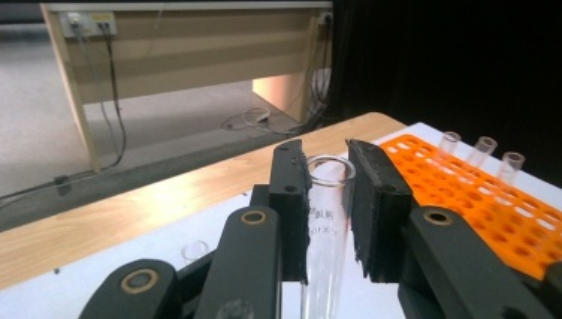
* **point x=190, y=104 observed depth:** 218.7 cm
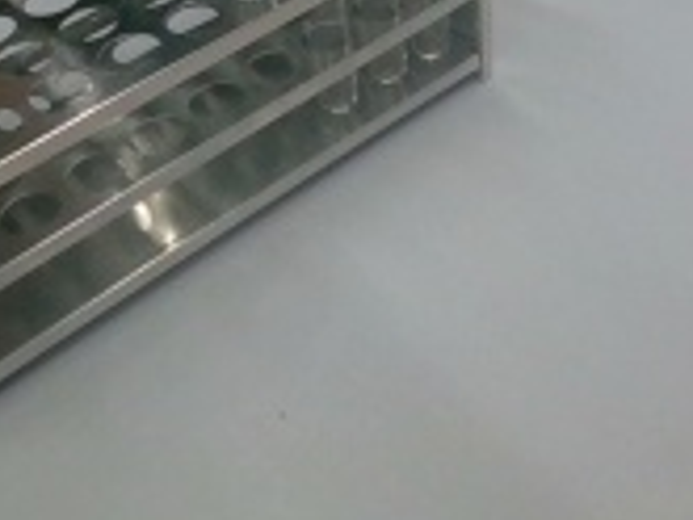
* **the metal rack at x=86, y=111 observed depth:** 24.9 cm
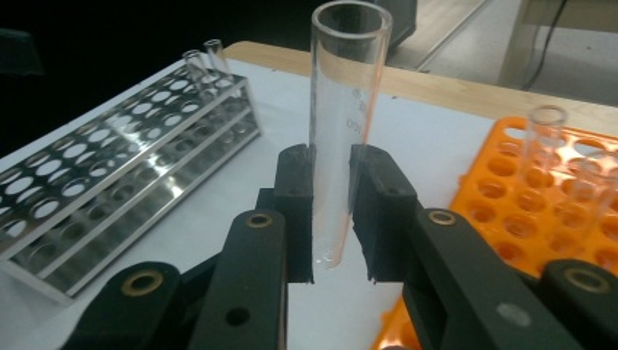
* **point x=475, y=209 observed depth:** 20.3 cm
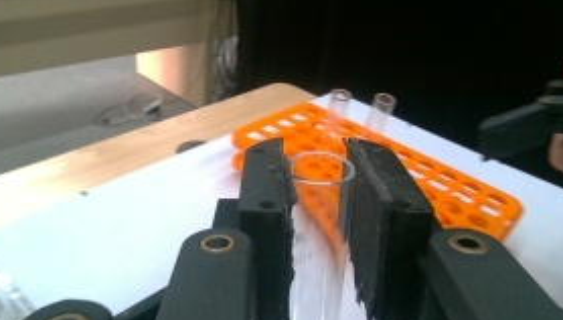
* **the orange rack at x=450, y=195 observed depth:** 37.3 cm
